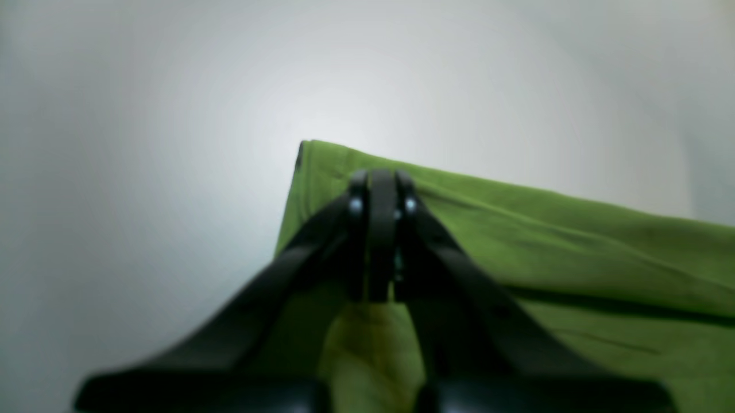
Input: From the camera, how far is the spot at pixel (386, 100)?
A: 7.8 inches
B: 37.6 inches
C: 17.1 inches
Output: A: 7.8 inches
Input: Which is at a greater distance from the camera, the spot at pixel (709, 307) or the spot at pixel (405, 332)?
A: the spot at pixel (709, 307)
B: the spot at pixel (405, 332)
Output: A: the spot at pixel (709, 307)
Input: More than 20 inches between the camera and the spot at pixel (701, 302)?
A: Yes
B: No
Output: B: No
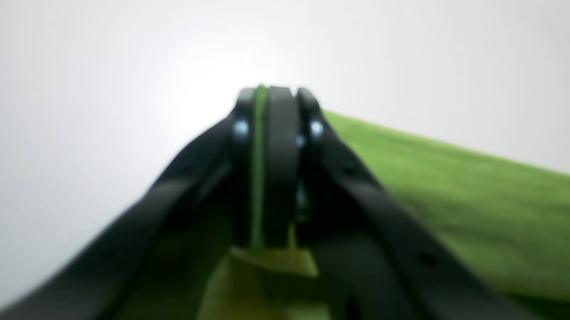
Input: From the camera, how far is the spot at pixel (557, 26)?
A: 8.3 inches
B: 29.9 inches
C: 56.7 inches
D: 15.7 inches
Output: A: 8.3 inches
Input: Which is at a greater distance from the camera, the spot at pixel (314, 0) or the spot at pixel (98, 26)?
A: the spot at pixel (98, 26)
B: the spot at pixel (314, 0)
Output: B: the spot at pixel (314, 0)
Input: More than 6 inches between the camera and the spot at pixel (557, 92)?
A: No
B: Yes
Output: B: Yes
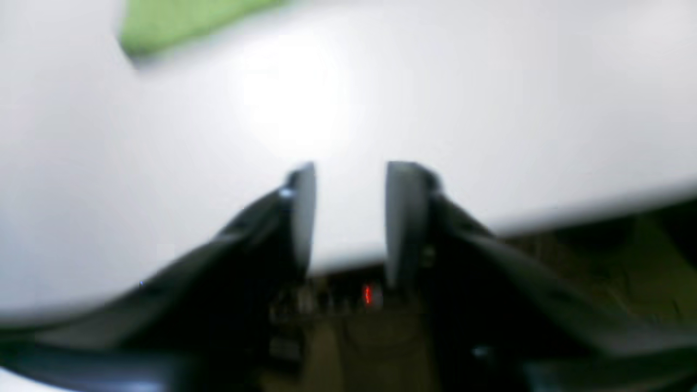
Input: From the camera, how far is the spot at pixel (379, 58)?
A: 7.9 inches
B: 22.4 inches
C: 15.8 inches
D: 11.2 inches
Output: A: 7.9 inches
Input: More than 10 inches between the camera and the spot at pixel (361, 81)?
A: No
B: Yes
Output: A: No
